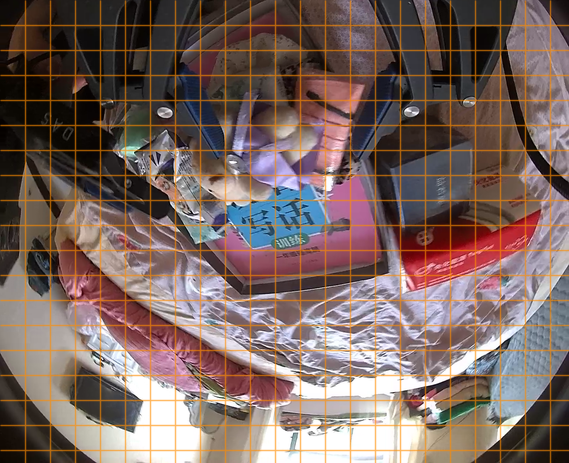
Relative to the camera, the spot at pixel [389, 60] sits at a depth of 0.134 m.
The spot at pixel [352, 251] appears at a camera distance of 0.255 m.
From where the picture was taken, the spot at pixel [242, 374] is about 0.777 m away.
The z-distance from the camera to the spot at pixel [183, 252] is 0.327 m.
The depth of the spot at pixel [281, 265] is 0.296 m.
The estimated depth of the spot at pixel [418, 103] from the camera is 0.065 m.
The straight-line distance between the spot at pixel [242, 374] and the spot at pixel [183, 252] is 0.797 m.
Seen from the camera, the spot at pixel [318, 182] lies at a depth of 0.176 m.
